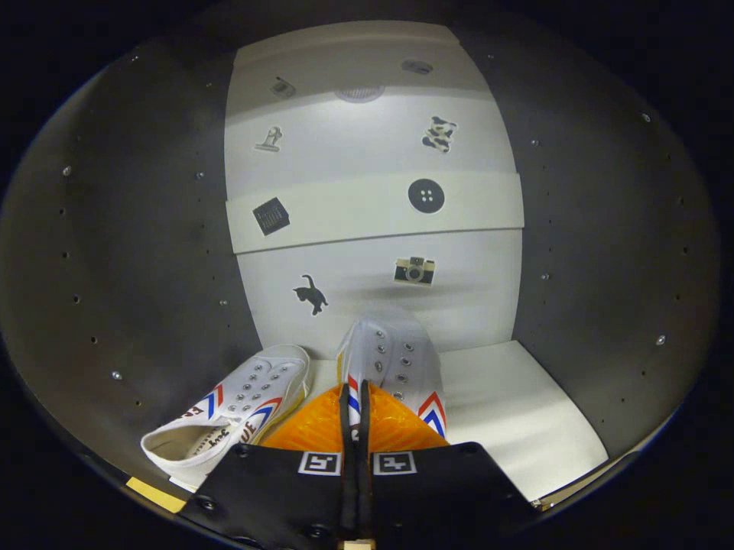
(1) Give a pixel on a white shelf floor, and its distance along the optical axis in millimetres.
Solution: (513,412), 161 mm
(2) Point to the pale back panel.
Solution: (371,145)
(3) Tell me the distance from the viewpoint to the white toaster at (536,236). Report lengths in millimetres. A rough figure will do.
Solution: No white toaster in this image
